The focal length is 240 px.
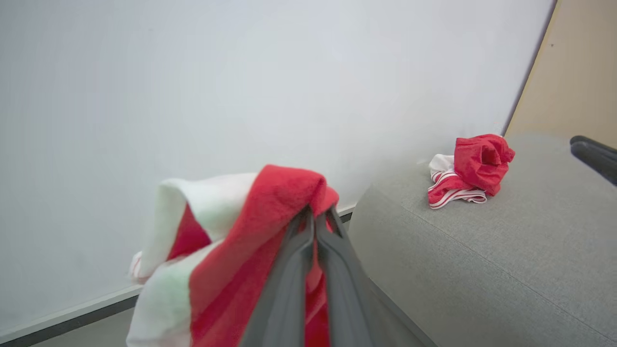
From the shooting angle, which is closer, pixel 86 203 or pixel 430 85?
pixel 86 203

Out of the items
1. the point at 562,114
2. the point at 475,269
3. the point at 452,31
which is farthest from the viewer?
the point at 562,114

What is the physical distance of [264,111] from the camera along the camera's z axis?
557 mm

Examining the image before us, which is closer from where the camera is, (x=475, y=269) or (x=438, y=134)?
(x=475, y=269)

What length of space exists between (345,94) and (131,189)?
565 mm

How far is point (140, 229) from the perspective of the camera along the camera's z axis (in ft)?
1.674

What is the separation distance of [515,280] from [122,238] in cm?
72.9

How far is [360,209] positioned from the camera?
1.914ft

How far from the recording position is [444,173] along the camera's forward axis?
482 mm

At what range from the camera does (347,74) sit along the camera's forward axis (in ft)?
2.110

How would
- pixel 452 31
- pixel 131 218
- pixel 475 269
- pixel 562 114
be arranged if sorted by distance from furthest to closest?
pixel 562 114 → pixel 452 31 → pixel 131 218 → pixel 475 269

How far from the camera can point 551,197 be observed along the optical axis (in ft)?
1.490

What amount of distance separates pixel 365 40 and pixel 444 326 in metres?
0.675

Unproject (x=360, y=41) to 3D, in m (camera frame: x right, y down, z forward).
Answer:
(0.141, -0.334, 0.620)

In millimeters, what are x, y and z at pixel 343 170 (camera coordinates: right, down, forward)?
(123, 12, 800)

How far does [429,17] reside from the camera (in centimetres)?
71.6

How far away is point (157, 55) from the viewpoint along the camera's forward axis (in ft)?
1.324

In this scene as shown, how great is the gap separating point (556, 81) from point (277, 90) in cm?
131.7

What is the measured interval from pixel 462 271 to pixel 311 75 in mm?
513

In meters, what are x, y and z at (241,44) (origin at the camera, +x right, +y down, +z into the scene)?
(-0.132, -0.247, 0.468)

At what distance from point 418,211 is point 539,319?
231mm

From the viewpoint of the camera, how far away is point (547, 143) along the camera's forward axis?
0.693 metres
